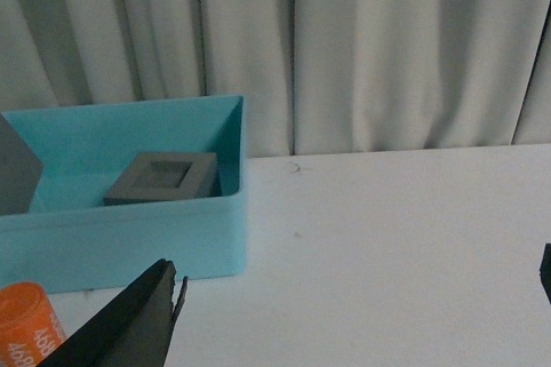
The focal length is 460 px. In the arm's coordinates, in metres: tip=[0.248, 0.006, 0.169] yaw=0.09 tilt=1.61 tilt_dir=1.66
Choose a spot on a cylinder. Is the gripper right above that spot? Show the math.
Cylinder: at (18, 330)
Where the gripper would land: below the picture
Offset right in the picture: about -0.212 m
Offset up in the picture: about 0.143 m
Picture right, in the arm's axes = (cos(yaw), sin(yaw)) = (cos(0.09), sin(0.09)) = (0.996, 0.090)
Picture up, in the arm's axes = (-sin(yaw), cos(yaw)) = (-0.090, 0.996)
Move = offset right * picture right + offset up * picture up = -0.212 * (0.996, 0.090) + 0.143 * (-0.090, 0.996) = (-0.224, 0.123) m
Goal = tip + move = (0.248, 0.006) + (-0.224, 0.123) = (0.024, 0.129) m
Distance to move = sqrt((-0.224)^2 + 0.123^2) = 0.256 m
Lined up (within 0.02 m)? 0.256 >= 0.02, so no
